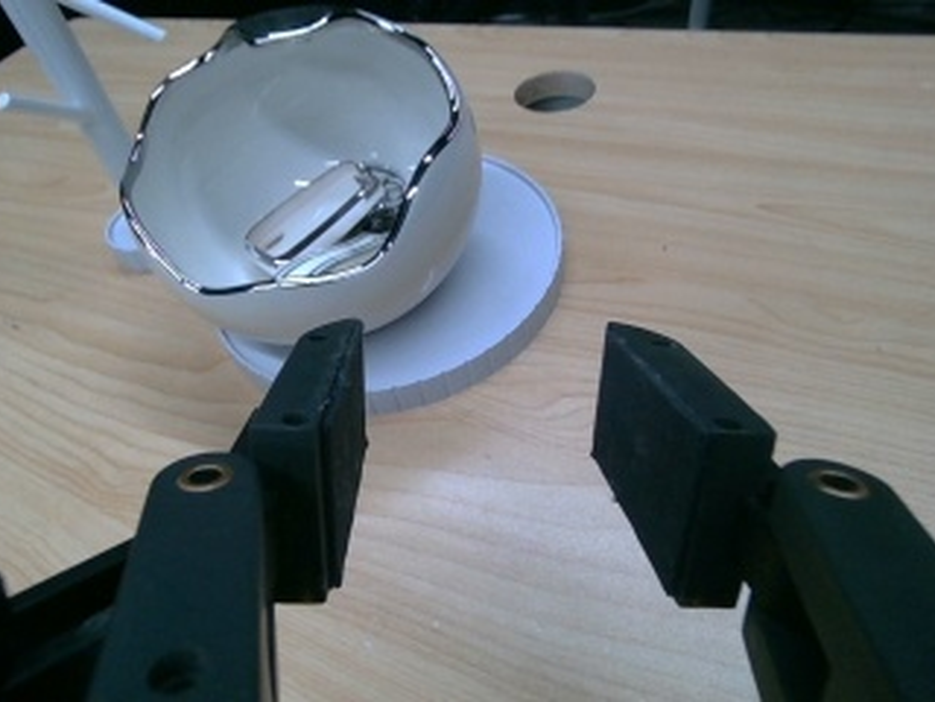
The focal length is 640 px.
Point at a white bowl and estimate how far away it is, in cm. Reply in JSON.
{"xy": [305, 147], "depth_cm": 30.0}
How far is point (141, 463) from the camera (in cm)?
26.3
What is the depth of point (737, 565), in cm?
7.7
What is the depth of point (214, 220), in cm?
28.8
